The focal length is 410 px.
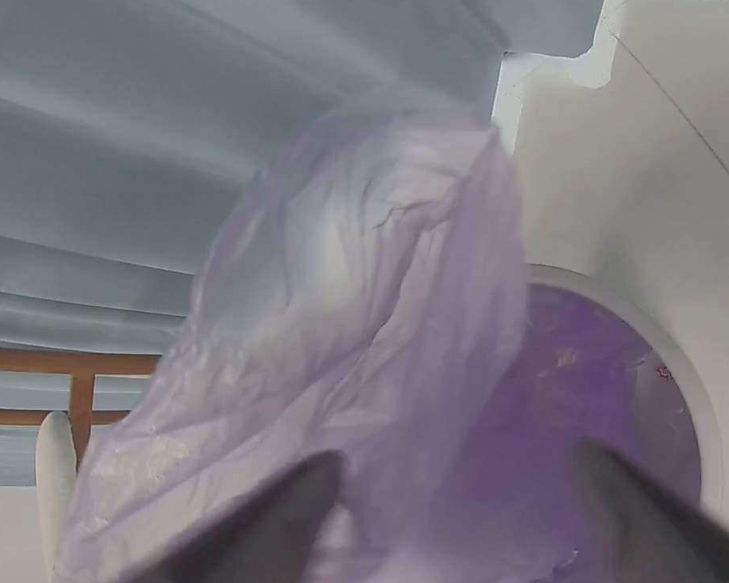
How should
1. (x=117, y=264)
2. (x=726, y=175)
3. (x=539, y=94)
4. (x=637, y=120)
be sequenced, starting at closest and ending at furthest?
(x=726, y=175) < (x=637, y=120) < (x=539, y=94) < (x=117, y=264)

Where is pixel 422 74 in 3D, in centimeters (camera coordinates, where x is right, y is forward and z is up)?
(5.3, 39.1, 22.3)

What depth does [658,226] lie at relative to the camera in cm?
33.8

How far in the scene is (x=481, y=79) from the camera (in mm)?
434

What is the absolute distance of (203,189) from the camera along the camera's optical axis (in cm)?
58.2

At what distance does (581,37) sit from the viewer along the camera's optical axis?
0.376 m

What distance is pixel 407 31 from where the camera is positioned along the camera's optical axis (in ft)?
1.171

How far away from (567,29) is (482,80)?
0.385ft

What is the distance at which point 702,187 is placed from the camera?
0.989 ft

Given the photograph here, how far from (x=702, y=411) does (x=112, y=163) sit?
0.627 m

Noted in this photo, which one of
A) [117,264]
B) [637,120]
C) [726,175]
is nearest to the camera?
[726,175]

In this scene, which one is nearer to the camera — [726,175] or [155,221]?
[726,175]

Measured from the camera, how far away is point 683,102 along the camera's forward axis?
31.3cm

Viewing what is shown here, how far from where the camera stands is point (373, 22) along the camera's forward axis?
335 mm

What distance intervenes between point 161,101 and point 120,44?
0.070 metres

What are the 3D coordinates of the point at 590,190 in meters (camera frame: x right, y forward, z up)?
(0.246, 0.399, 0.110)

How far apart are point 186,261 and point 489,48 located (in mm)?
494

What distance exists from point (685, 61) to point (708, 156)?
116 mm

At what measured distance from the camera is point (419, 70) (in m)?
0.386

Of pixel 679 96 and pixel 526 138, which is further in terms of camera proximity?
pixel 526 138

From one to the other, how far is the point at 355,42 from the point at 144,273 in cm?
50.5

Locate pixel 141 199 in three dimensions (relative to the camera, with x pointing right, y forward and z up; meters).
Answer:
(-0.302, 0.529, 0.114)

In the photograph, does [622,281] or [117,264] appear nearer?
[622,281]
